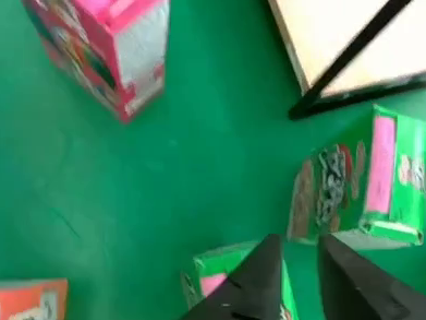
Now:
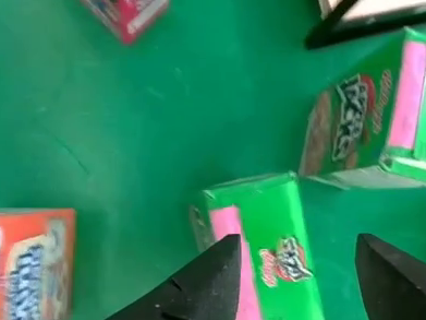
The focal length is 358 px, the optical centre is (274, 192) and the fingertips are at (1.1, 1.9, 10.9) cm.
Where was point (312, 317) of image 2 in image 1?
out of view
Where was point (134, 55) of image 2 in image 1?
[131, 132]
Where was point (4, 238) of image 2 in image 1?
[0, 313]
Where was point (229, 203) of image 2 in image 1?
[218, 269]
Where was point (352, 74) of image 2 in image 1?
[331, 144]
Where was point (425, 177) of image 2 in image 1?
[403, 238]
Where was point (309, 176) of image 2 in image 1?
[297, 239]
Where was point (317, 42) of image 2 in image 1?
[300, 113]
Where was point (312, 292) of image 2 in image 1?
out of view
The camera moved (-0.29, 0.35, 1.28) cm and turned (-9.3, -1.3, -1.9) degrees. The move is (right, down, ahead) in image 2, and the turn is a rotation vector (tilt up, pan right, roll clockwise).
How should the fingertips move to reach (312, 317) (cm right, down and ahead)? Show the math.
Same point in image 1: out of view, so can't triangulate
Depth ≈ 14.9 cm
Right of the camera = (x - centre x) × depth / focal length = (312 - 274) × 14.9 / 358 = 1.6 cm
Down from the camera = (y - centre y) × depth / focal length = (317 - 192) × 14.9 / 358 = 5.2 cm
Offset = (right, down, depth) - fingertips = (1.6, 5.2, 14.9) - (1.1, 1.9, 10.9) = (0.5, 3.3, 4.0) cm
Would the fingertips close on that exact spot? no
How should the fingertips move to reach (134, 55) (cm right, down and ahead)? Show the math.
Same point in image 1: (131, 132)
Lens distortion: small, but the point shifts too little to triangulate reliably
Depth ≈ 25.4 cm
Right of the camera = (x - centre x) × depth / focal length = (134 - 274) × 25.4 / 358 = -9.9 cm
Down from the camera = (y - centre y) × depth / focal length = (55 - 192) × 25.4 / 358 = -9.7 cm
Offset = (right, down, depth) - fingertips = (-9.9, -9.7, 25.4) - (1.1, 1.9, 10.9) = (-11.0, -11.6, 14.5) cm
Would the fingertips close on that exact spot? no
